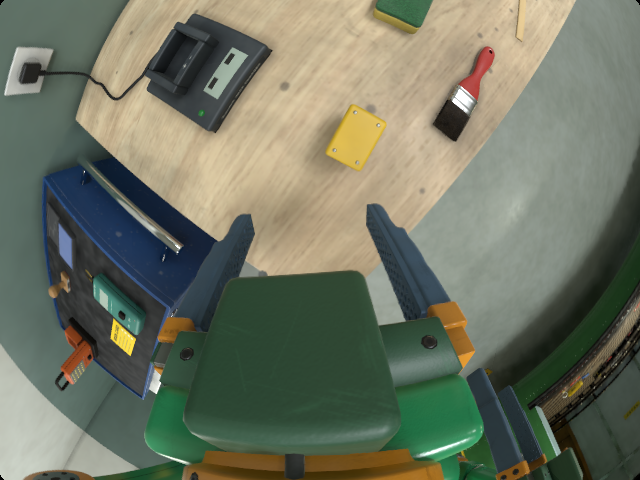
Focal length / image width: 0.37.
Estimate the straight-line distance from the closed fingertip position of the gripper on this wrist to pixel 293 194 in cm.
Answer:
17.4

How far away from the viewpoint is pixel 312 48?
248 mm

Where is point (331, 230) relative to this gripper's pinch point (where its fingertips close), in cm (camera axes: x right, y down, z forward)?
(2.5, 0.1, 18.2)

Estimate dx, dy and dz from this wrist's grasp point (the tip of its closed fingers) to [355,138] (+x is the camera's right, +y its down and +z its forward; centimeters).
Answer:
(4.3, -8.5, 5.1)

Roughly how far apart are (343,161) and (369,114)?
0.06m

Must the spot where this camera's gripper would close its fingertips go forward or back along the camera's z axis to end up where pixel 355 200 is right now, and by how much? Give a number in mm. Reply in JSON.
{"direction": "forward", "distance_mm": 162}

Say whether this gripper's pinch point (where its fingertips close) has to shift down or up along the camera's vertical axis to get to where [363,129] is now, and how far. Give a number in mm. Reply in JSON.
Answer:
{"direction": "up", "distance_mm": 93}

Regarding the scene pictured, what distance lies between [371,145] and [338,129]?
3.6 centimetres

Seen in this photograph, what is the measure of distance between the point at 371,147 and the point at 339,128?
37mm

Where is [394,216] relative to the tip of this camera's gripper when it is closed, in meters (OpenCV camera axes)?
(0.116, -0.019, 0.168)

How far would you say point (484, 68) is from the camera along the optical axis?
223mm

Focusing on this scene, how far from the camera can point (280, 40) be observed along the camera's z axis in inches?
9.58

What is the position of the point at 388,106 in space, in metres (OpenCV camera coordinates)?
(0.091, -0.177, 0.275)

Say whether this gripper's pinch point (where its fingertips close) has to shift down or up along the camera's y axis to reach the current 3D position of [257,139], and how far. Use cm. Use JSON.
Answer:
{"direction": "up", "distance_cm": 12.4}

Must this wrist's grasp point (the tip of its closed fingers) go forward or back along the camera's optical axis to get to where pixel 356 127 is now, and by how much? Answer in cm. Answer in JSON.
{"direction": "forward", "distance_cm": 4.7}

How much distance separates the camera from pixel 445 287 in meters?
1.42

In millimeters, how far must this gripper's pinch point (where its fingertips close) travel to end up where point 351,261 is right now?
214

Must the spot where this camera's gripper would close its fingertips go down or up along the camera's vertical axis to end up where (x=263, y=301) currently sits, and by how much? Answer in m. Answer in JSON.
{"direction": "down", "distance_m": 0.027}

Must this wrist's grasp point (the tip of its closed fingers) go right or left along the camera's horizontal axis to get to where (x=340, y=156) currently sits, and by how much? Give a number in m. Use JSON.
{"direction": "right", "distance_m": 0.028}

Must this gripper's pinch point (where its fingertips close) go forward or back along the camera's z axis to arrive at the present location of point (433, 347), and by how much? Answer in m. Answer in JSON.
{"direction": "back", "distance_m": 0.114}
